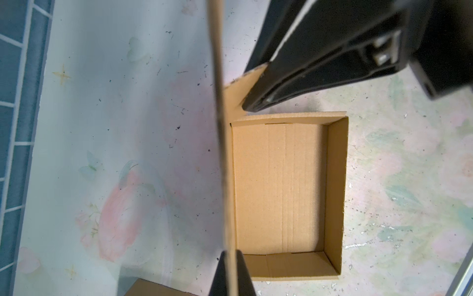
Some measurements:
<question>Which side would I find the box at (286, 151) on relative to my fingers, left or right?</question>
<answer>right</answer>
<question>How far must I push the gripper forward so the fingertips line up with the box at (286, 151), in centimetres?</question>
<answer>16.1 centimeters</answer>
